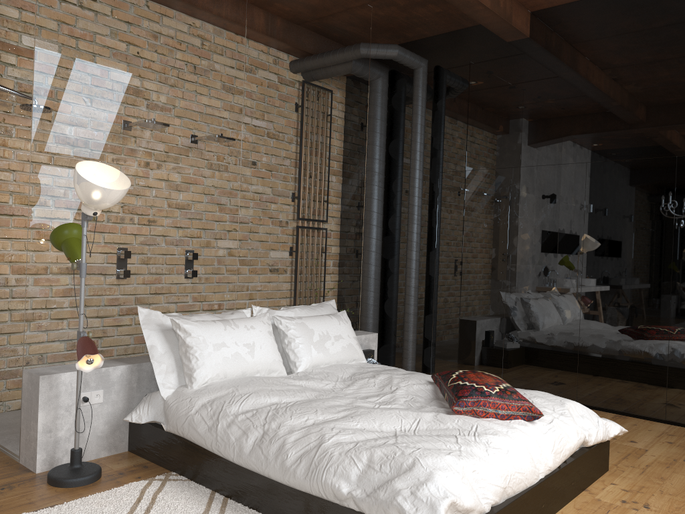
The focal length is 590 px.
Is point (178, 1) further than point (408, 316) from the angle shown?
No

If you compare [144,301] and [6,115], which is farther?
[6,115]

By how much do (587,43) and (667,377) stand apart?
2.74 metres

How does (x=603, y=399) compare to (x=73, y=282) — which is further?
(x=603, y=399)

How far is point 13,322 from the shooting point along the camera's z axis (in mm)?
4082

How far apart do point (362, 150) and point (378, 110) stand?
39.0 inches

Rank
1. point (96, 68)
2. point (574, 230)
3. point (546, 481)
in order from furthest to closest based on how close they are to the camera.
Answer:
point (574, 230) > point (96, 68) > point (546, 481)

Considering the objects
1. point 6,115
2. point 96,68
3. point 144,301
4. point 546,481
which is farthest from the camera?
point 6,115

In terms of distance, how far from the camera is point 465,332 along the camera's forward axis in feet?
18.3

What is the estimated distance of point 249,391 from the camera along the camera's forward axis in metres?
3.16

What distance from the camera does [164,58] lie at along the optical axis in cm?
370

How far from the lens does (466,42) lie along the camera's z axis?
564 cm

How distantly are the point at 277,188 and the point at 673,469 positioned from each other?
3.15m

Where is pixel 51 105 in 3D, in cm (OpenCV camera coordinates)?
(-157, -82, 319)

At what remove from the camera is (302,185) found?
15.3 feet

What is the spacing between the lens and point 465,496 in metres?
2.19

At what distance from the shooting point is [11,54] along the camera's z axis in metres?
4.01

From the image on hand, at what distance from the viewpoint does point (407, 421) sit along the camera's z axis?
110 inches

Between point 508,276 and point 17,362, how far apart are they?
13.0 ft

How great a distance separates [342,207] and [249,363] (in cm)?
196

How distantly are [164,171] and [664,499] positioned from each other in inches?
131

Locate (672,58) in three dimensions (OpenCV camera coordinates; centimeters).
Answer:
(250, -150, 449)

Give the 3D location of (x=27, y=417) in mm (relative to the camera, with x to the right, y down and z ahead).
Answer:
(-1633, 831, 3078)
